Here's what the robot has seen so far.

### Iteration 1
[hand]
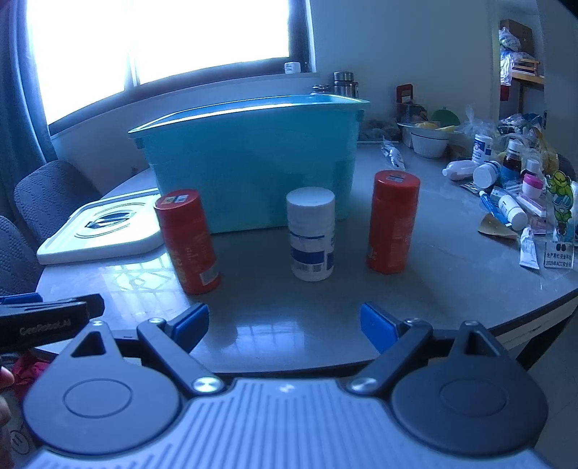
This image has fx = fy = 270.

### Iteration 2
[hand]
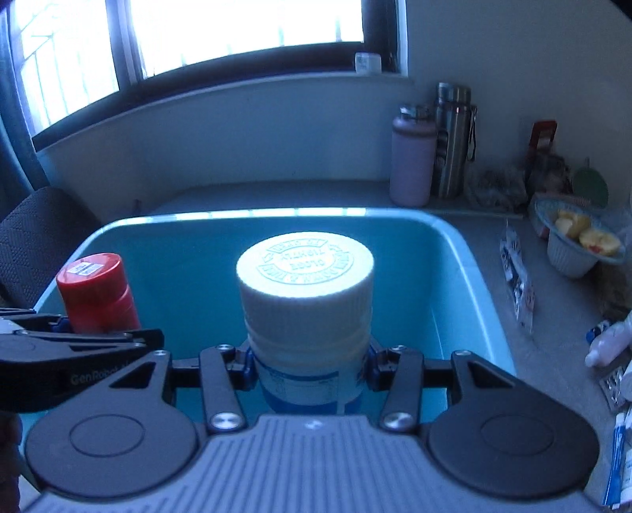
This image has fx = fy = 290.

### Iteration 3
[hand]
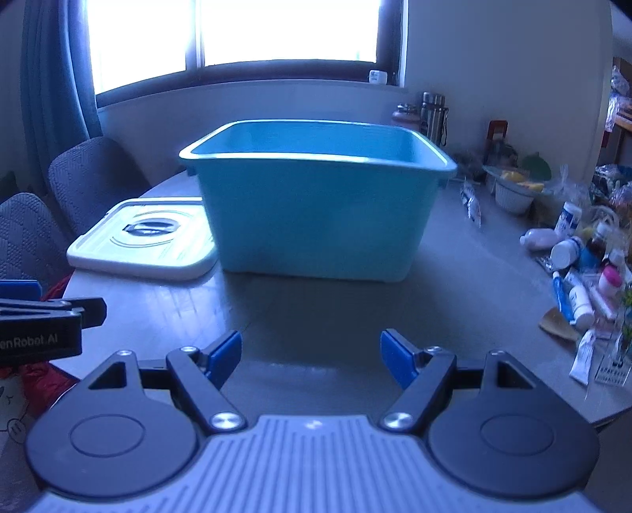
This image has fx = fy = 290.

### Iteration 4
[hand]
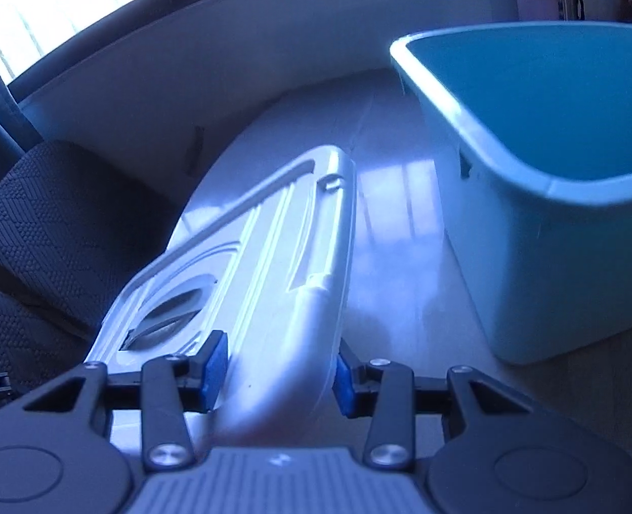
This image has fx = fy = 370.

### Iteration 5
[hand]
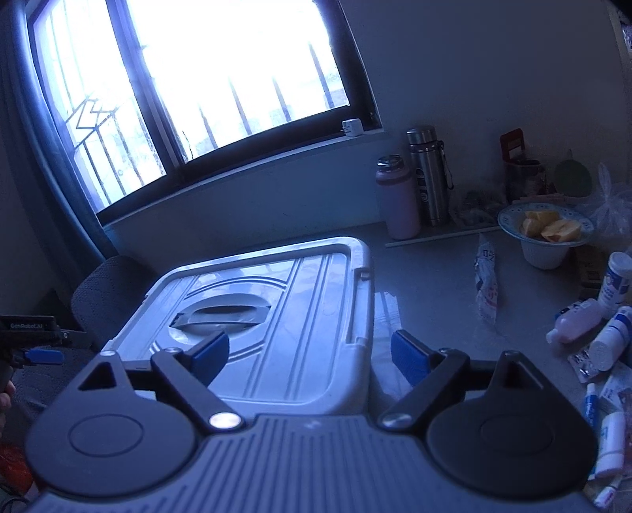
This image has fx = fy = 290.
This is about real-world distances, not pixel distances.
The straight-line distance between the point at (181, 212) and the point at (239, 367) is 83.0 cm.
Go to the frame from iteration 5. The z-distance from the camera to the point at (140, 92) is 76.6 cm.
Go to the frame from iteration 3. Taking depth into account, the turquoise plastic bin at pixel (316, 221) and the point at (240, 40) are 95.0 cm apart.
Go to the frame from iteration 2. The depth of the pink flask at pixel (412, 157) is 46.9 cm.
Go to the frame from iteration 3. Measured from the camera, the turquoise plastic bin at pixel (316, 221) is 32.7 cm away.
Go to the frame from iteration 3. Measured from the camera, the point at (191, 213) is 51.9 cm away.
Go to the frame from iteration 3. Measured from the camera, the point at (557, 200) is 52.2 cm away.
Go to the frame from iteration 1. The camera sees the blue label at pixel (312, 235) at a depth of 25.5 cm.
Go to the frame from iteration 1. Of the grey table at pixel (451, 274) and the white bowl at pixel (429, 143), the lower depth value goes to the grey table.
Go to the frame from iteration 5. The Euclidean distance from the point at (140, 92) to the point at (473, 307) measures 113.9 cm.
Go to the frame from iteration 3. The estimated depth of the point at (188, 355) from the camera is 8.6 cm.
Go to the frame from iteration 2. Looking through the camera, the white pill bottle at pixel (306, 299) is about 7.4 cm away.
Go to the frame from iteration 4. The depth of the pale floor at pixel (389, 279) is 32.7 cm.
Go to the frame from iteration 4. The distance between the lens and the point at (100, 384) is 7.3 cm.
